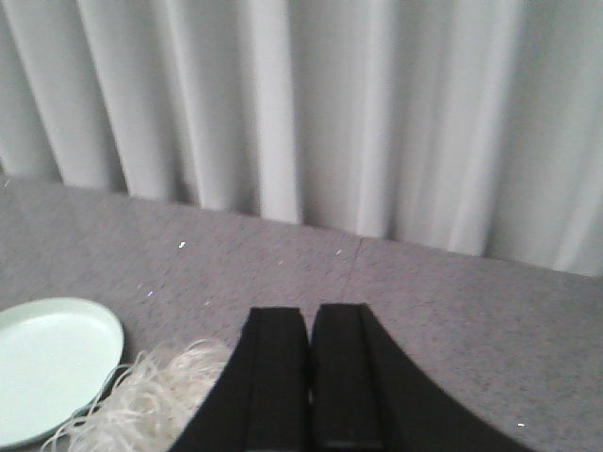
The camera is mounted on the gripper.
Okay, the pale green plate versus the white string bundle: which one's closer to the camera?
the white string bundle

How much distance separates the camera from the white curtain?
approximately 23.2 in

